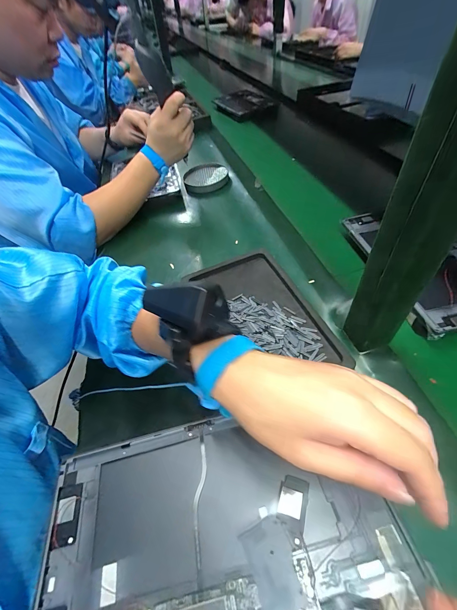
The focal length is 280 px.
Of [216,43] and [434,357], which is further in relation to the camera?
[216,43]

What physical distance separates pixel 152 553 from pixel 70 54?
1.504 meters

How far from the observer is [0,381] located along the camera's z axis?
0.717 feet

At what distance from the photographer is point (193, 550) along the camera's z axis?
19.9cm

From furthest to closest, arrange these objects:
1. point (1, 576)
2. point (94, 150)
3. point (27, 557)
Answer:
point (94, 150)
point (27, 557)
point (1, 576)

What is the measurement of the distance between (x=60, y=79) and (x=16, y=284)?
4.127 feet

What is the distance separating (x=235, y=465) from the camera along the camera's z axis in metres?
0.232

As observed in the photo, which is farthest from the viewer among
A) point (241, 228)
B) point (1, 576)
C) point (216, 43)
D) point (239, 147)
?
point (216, 43)

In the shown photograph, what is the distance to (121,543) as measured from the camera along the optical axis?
0.680 ft

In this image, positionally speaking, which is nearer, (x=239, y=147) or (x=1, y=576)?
(x=1, y=576)

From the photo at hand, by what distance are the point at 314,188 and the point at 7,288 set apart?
0.775 metres

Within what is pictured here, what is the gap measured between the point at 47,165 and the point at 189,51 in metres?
1.958

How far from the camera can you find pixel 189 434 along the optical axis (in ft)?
0.819

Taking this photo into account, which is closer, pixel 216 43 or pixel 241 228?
pixel 241 228

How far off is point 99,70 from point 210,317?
1.564 metres

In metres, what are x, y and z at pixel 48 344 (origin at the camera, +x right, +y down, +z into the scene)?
(-0.170, 0.038, 0.262)

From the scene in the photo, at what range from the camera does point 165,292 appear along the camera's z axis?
0.661 ft

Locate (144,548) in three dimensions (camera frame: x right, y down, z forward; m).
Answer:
(-0.062, 0.179, 0.203)

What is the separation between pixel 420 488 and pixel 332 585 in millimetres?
97

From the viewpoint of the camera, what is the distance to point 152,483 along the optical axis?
232 millimetres

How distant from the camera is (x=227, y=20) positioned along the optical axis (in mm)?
2072

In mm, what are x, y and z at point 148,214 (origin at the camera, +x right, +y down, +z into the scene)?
(-188, -211, 646)

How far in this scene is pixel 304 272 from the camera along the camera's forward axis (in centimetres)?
44.3
